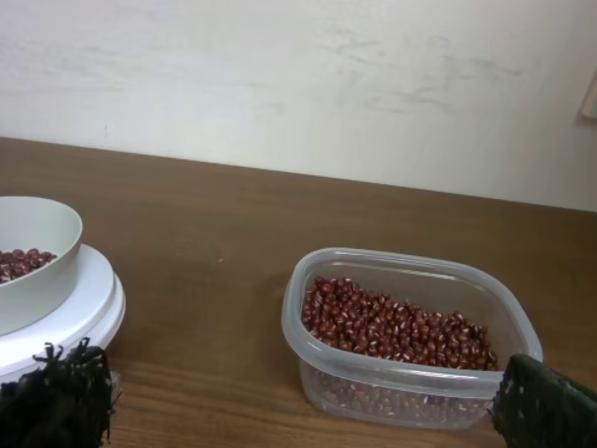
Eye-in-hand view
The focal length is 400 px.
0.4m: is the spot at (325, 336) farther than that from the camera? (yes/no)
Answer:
No.
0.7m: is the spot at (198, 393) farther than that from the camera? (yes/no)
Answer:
No.
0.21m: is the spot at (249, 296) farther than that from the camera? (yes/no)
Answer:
Yes.
